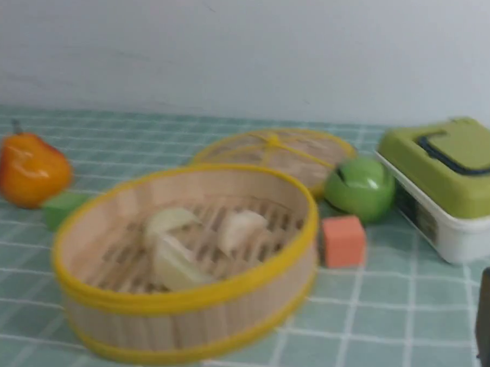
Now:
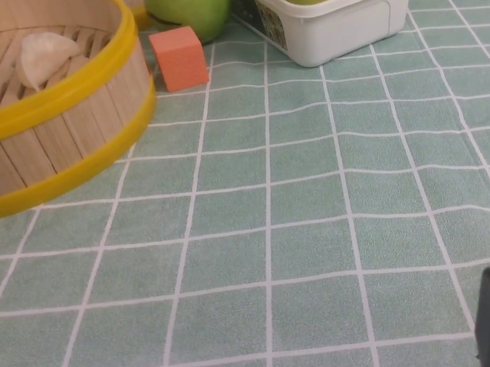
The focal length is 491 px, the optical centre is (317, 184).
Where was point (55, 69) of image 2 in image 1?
[245, 239]
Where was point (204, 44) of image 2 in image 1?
[365, 228]
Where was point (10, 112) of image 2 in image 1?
[216, 289]
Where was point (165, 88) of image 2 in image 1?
[326, 265]
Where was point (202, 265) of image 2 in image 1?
out of view
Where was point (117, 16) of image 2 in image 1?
[303, 205]
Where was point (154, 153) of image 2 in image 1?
[309, 328]
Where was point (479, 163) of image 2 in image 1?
out of view
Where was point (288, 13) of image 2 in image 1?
[446, 223]
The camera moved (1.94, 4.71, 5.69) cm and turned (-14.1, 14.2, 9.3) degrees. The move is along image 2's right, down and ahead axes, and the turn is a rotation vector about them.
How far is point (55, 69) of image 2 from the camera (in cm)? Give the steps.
In image 1: (245, 239)
Lens distortion: small
Corrected for the turn = (245, 239) rotated by (14.1, -14.2, -9.3) degrees = (114, 139)
Shift in y = 139 - 69 = 70 px
Pixels from centre = 139 - 184 = -45 px
Depth = (focal length × move down - pixels from centre × move ahead) / shift = (491 × 4.71 - (-45) × 5.69) / 70 = (2312.61 - (-256.05)) / 70 = 2568.66 / 70 = 36.7 cm
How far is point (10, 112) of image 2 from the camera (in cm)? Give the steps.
In image 1: (216, 289)
Lens distortion: small
Corrected for the turn = (216, 289) rotated by (14.1, -14.2, -9.3) degrees = (94, 196)
Shift in x = 94 - 10 = 84 px
Pixels from centre = 94 - 317 = -223 px
Depth = (focal length × move right - pixels from centre × move ahead) / shift = (491 × 1.94 - (-223) × 5.69) / 84 = (952.54 - (-1268.87)) / 84 = 2221.41 / 84 = 26.4 cm
